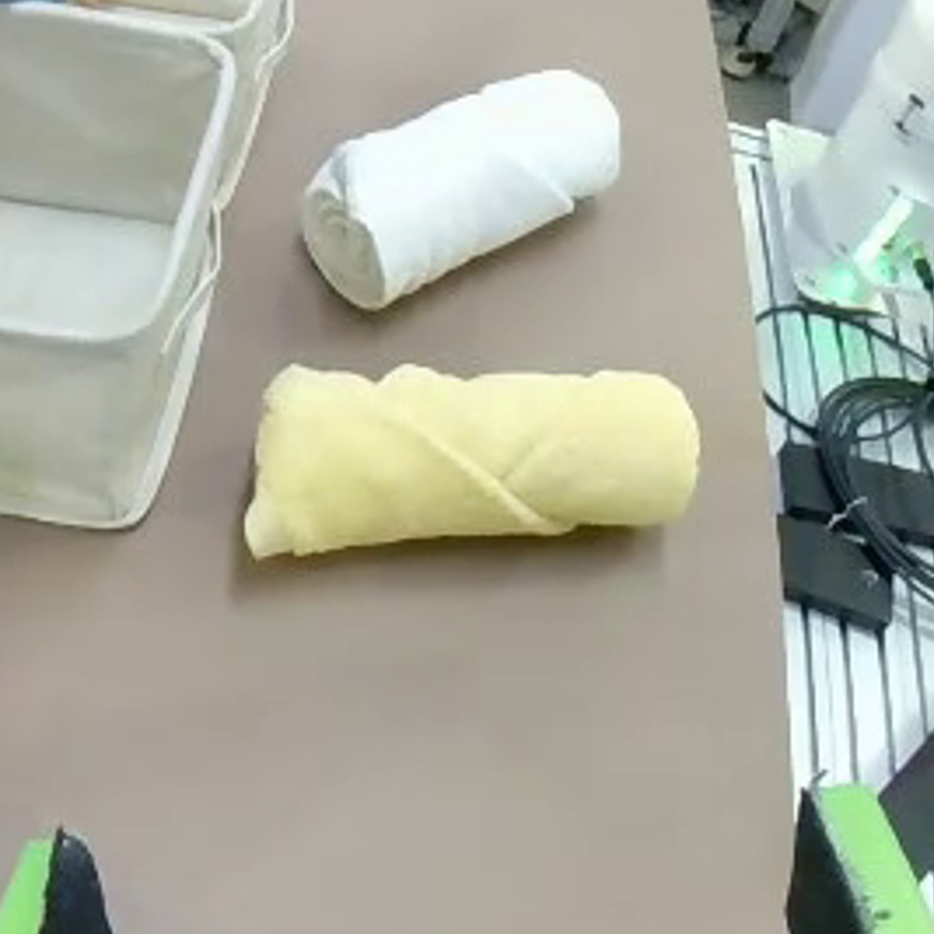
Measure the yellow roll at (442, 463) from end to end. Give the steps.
True size ~ 21.6 cm
Edges: (257, 463), (697, 463)
Size in the image = 697 - 257 = 440 px
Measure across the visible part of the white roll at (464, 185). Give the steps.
True size ~ 8.5 cm
Edges: (429, 114), (495, 245)
Size in the image = sqrt((495 - 429)**2 + (245 - 114)**2) = 147 px
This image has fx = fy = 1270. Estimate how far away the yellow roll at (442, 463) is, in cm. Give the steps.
Distance = focal length * true size / size in the image = 1270 * 21.6 / 440 = 62.3 cm
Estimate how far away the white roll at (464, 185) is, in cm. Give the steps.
Distance = focal length * true size / size in the image = 1270 * 8.5 / 147 = 73.4 cm
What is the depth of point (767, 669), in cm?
61.9
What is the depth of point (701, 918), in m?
0.535
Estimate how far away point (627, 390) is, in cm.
60.8
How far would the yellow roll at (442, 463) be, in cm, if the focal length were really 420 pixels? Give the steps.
Distance = focal length * true size / size in the image = 420 * 21.6 / 440 = 20.6 cm
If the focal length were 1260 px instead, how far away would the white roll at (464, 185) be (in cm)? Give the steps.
Distance = focal length * true size / size in the image = 1260 * 8.5 / 147 = 72.9 cm
